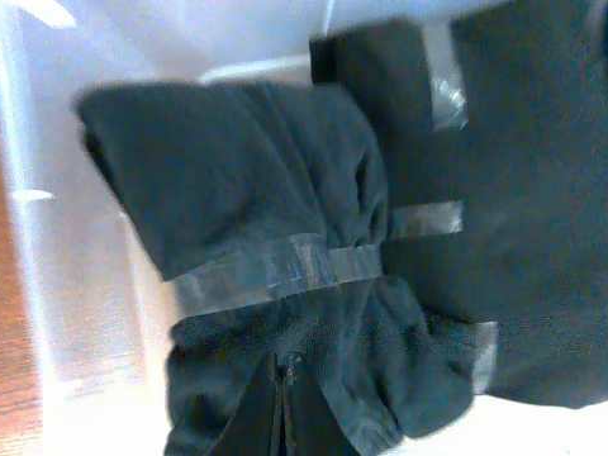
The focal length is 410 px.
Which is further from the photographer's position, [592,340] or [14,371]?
[14,371]

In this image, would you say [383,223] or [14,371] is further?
[14,371]

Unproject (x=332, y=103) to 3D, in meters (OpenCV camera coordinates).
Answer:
(0.011, -0.051, 0.168)

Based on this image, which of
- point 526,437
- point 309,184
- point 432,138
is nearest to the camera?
point 309,184

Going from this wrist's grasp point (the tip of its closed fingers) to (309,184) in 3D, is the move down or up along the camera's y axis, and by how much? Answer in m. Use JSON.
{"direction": "up", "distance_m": 0.050}

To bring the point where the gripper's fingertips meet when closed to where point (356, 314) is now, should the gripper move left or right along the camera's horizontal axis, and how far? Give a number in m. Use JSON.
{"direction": "right", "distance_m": 0.024}

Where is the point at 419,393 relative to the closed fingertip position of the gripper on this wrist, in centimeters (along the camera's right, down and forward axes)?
(4.9, 3.0, 6.5)

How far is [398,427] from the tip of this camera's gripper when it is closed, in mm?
89

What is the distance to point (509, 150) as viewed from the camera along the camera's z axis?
0.173m

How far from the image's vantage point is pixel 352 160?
166 millimetres

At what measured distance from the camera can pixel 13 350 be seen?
0.240 m

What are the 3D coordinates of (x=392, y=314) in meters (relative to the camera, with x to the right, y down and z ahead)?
(0.035, 0.035, 0.167)

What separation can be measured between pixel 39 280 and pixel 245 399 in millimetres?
72

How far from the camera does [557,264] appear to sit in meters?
0.175

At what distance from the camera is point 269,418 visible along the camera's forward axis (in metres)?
0.065

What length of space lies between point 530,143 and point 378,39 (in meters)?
0.078

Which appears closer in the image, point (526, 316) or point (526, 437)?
point (526, 316)

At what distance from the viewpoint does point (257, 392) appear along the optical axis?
73 millimetres

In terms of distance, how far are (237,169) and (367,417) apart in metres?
0.101

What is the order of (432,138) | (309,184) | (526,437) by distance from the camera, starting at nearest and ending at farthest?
(309,184) < (432,138) < (526,437)

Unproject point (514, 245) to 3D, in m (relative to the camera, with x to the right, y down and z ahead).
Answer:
(0.087, 0.007, 0.173)

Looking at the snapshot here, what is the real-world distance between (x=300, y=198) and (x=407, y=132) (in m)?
0.060

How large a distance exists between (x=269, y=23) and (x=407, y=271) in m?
0.127

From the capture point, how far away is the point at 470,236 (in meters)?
0.172

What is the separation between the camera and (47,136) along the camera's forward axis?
114mm

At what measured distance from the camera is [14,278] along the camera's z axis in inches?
9.41

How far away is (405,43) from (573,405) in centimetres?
17.7
